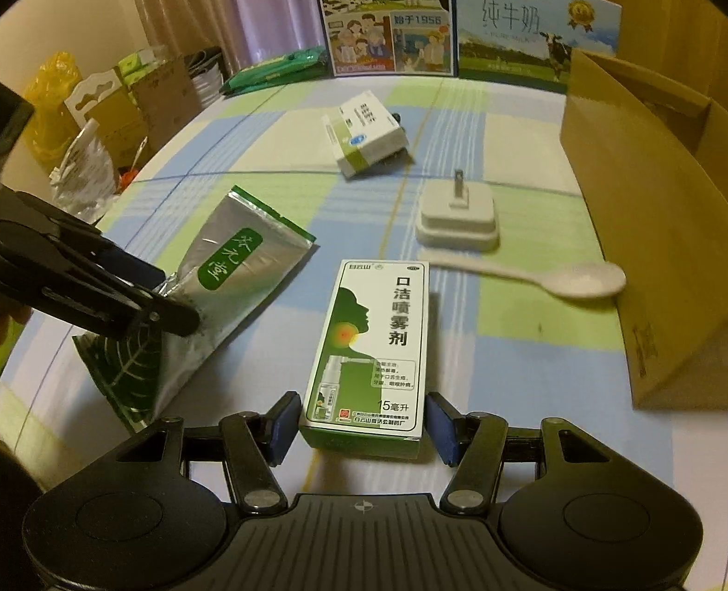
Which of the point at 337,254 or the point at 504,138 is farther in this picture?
the point at 504,138

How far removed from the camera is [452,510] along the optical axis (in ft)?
0.172

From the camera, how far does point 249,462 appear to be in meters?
0.068

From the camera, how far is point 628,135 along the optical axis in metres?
0.172

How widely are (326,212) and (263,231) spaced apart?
0.083 m

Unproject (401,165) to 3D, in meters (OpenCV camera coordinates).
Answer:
(0.038, -0.133, 0.336)

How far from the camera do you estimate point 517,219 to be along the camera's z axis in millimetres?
272

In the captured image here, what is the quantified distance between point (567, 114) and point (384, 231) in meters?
0.267

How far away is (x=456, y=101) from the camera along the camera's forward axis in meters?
0.432

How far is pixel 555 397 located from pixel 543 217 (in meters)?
0.165

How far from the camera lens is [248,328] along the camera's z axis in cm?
23.4

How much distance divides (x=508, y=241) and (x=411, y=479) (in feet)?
0.629

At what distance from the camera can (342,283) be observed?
0.576ft

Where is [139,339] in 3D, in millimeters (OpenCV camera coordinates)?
(-129, 24, 169)

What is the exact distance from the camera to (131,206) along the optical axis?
0.384 metres

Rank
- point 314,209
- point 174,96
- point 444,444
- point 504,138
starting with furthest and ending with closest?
point 174,96 → point 504,138 → point 314,209 → point 444,444

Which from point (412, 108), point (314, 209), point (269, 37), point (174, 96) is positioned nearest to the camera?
point (314, 209)

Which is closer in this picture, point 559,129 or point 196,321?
point 196,321

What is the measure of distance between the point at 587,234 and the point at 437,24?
0.427m

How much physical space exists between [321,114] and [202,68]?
1.203 meters

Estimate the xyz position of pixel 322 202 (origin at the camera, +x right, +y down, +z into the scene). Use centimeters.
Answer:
(-3.8, -8.6, 31.4)

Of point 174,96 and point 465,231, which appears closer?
point 465,231

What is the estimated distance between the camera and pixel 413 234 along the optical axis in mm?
273
